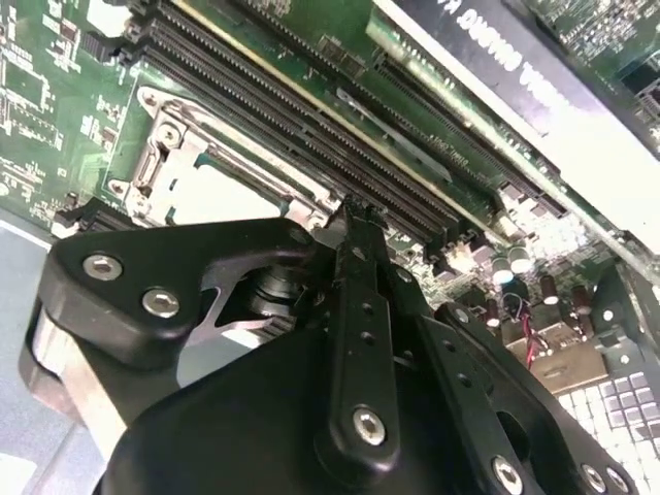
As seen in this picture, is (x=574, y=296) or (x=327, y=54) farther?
(x=574, y=296)

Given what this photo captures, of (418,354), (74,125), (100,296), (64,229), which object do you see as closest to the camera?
(100,296)

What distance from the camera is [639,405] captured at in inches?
6.11

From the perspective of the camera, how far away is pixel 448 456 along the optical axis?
0.224 ft

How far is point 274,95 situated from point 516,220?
0.344 feet

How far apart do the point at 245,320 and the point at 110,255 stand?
1.62 inches

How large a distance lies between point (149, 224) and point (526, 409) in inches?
6.96

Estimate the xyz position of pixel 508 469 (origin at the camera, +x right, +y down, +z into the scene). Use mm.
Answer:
(29, 35, 64)

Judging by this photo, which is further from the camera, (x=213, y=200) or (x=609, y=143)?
(x=213, y=200)

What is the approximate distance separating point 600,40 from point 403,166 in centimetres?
6.7

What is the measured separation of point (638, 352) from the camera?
16.4 centimetres

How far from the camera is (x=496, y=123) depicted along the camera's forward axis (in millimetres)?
69

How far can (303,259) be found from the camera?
0.352ft

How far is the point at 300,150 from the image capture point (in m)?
0.156

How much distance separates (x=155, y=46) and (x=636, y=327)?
214 mm

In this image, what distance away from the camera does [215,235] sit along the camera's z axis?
93 mm

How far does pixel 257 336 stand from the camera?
0.840ft

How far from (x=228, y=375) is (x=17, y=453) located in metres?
0.169

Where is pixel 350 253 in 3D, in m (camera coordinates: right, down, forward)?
(0.006, 0.002, 0.115)

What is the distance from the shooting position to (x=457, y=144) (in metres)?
0.148

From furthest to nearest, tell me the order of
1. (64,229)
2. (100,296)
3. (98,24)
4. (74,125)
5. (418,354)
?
(64,229) > (74,125) > (98,24) > (418,354) > (100,296)

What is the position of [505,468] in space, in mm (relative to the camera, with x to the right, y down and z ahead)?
(28, 35, 64)
